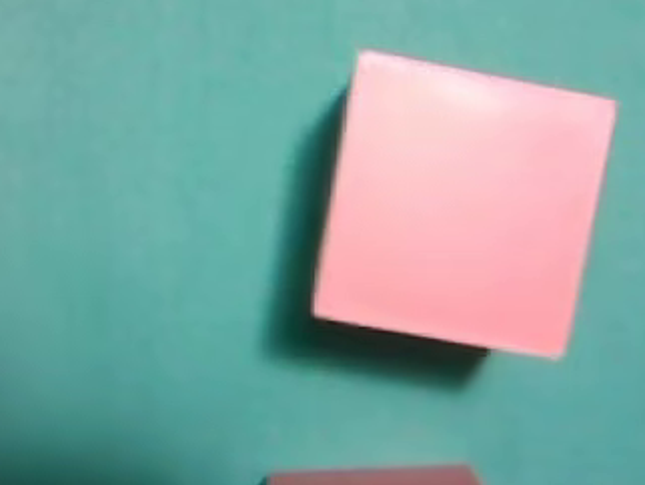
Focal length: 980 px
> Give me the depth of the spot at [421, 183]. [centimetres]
The depth is 11.3 cm.
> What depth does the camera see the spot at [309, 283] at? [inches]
The depth is 5.5 in.
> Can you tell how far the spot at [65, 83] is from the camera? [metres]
That's 0.138 m.
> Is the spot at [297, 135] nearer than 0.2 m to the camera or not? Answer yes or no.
Yes.
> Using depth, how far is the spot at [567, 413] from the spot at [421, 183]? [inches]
About 2.0 in apart.
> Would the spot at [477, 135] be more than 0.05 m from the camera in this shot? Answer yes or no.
Yes.
